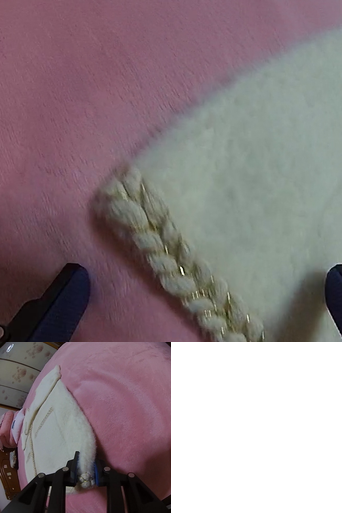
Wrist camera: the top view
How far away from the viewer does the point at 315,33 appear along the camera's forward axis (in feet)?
0.551

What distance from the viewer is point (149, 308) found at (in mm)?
110

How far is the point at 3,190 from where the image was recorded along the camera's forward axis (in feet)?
0.386

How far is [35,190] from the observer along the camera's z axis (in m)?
0.119

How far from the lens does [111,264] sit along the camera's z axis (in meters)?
0.114

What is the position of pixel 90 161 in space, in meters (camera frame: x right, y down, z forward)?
(-0.032, -0.004, 0.124)

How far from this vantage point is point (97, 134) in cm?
12.8

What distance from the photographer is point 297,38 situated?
0.162m

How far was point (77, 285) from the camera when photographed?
0.100 m

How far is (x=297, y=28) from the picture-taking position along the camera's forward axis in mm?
166
